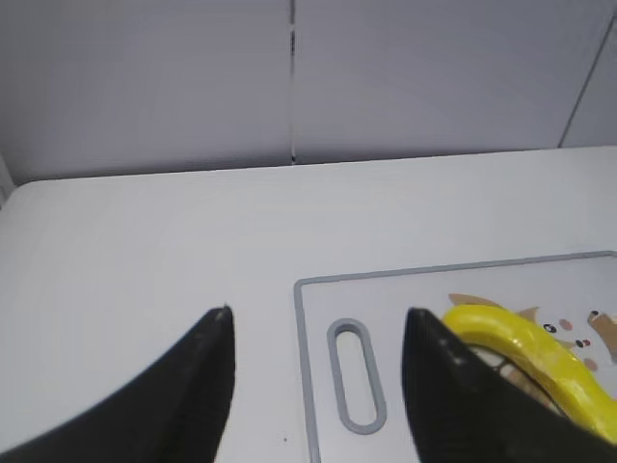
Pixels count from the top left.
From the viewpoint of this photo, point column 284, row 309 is 19.4 in away.
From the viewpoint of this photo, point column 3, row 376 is 17.5 in away.
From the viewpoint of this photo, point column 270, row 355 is 17.8 in away.
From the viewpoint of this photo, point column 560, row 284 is 19.8 in away.
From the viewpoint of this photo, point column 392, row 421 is 15.6 in away.
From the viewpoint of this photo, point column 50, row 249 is 22.6 in away.
